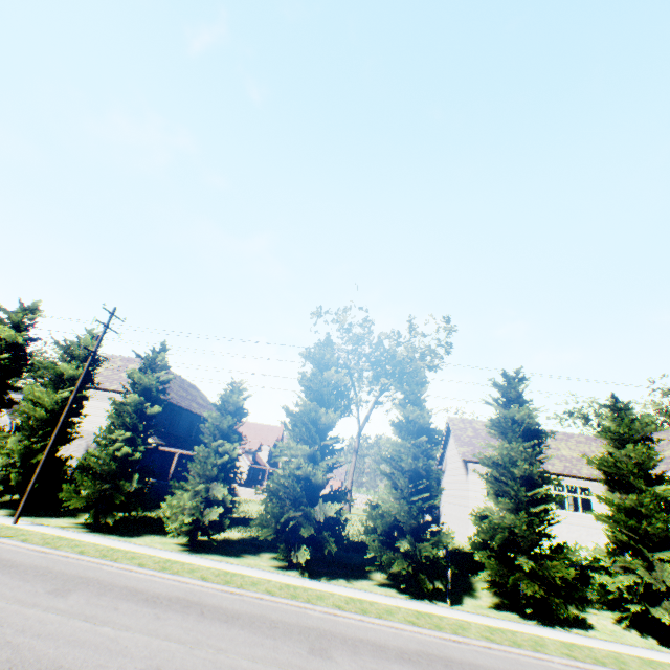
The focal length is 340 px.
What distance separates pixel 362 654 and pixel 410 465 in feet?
28.6

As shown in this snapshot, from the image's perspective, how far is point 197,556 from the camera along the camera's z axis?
51.9 feet

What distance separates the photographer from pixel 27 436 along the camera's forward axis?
19.4 metres

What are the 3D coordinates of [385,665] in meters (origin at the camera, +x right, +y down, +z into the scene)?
(1.37, 8.91, 9.04)

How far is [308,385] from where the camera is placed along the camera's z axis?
19844 millimetres

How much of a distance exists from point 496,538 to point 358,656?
9.91m

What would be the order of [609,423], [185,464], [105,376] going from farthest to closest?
[185,464] → [105,376] → [609,423]

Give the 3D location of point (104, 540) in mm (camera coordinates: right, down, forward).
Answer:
(-10933, 9743, 15867)

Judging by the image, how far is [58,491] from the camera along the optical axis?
22.3 meters

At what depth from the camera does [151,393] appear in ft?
67.0

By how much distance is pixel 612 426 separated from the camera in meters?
17.5

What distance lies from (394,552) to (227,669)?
10.7 metres

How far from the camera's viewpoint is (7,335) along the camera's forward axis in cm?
2245

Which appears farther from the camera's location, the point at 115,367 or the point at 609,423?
the point at 115,367

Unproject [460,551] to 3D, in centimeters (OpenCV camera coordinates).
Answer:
(804, 1389, 2153)

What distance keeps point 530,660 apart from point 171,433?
94.3ft

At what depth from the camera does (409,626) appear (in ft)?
38.3

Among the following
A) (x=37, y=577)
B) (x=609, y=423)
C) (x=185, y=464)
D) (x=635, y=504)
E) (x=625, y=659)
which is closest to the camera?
(x=37, y=577)

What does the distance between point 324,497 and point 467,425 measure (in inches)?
765

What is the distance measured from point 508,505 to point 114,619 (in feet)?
53.7

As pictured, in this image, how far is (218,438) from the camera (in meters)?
19.3

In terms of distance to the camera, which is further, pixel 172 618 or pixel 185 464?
pixel 185 464
